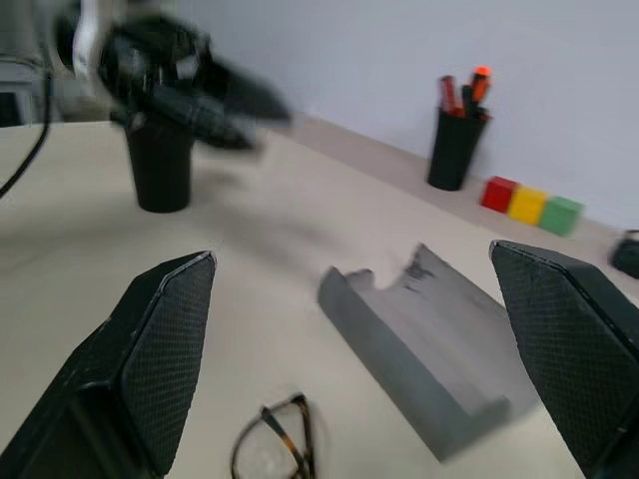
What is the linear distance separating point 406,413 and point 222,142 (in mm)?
195

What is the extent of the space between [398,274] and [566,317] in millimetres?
317

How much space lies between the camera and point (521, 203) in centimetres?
54.7

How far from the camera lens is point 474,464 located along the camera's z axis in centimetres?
22.1

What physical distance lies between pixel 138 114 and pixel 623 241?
55.0cm

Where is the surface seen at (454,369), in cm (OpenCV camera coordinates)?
(10.3, 9.6, 28.5)

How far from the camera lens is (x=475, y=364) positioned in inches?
11.48

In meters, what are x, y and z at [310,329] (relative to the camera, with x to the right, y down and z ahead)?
(-0.002, 0.071, 0.306)

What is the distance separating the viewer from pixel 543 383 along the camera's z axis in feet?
0.26

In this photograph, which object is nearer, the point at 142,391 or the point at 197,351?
the point at 142,391

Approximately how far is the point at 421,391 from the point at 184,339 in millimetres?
193

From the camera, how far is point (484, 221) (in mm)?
538

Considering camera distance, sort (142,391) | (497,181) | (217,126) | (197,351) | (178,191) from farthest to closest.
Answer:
(497,181), (178,191), (217,126), (197,351), (142,391)

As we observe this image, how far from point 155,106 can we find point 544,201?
1.658 feet

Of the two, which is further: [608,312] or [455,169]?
[455,169]

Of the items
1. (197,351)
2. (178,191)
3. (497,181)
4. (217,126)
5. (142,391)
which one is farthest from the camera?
(497,181)

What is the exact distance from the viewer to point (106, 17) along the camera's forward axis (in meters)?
0.22

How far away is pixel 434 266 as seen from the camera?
341 mm

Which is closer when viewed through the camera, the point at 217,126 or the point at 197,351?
the point at 197,351

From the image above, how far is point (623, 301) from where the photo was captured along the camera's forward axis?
66mm

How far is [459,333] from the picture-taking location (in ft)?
1.05

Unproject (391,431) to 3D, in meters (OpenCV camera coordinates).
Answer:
(0.047, 0.116, 0.235)
